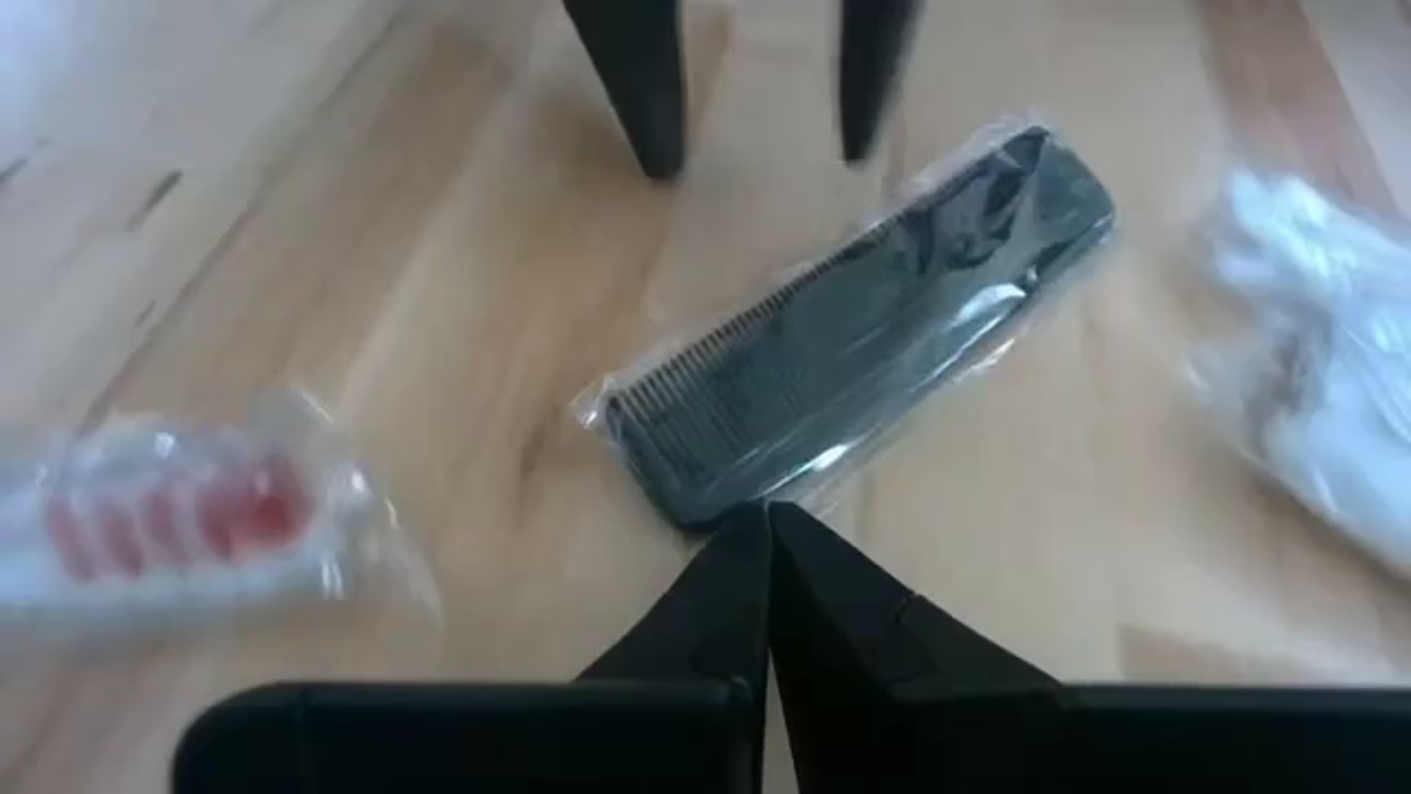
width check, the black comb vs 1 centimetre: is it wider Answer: yep
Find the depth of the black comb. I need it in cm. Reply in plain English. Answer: Maybe 12.6 centimetres.
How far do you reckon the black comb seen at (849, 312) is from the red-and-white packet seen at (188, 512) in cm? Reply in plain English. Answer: I get 10.6 centimetres.
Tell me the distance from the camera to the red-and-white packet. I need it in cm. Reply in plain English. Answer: It's 9.9 centimetres away.
